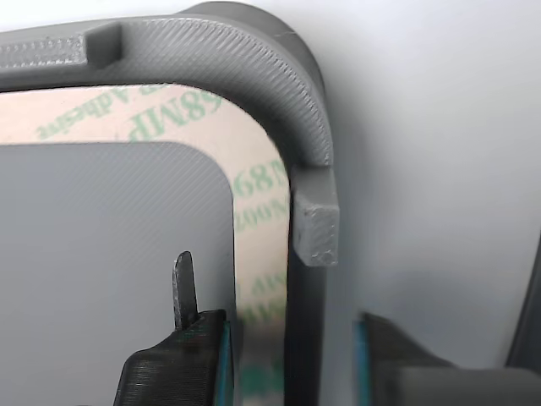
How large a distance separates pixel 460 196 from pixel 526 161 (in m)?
0.026

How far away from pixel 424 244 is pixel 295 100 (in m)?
0.092

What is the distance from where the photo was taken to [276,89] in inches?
4.43

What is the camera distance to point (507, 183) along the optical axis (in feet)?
0.580

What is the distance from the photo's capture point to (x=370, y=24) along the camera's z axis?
6.17 inches

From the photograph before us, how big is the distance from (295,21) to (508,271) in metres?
0.112

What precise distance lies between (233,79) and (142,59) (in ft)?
0.063

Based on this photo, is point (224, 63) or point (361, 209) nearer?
point (224, 63)

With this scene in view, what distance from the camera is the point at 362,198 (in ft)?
0.594

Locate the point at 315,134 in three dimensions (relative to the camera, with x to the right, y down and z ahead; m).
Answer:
(0.007, -0.016, 0.117)

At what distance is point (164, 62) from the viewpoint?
0.111 meters

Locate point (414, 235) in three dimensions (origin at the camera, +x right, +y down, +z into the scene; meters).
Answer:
(0.044, 0.006, 0.186)

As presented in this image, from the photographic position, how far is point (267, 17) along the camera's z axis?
0.487 ft

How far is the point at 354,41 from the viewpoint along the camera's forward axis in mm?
159

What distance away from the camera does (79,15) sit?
0.157 metres

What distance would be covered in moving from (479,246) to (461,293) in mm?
19

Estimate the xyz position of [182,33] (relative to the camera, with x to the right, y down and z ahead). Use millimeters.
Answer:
(-19, -36, 108)

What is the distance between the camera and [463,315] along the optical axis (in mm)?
200

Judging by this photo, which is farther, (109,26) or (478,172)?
(478,172)

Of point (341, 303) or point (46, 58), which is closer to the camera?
point (46, 58)

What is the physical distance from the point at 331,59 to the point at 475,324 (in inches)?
4.33
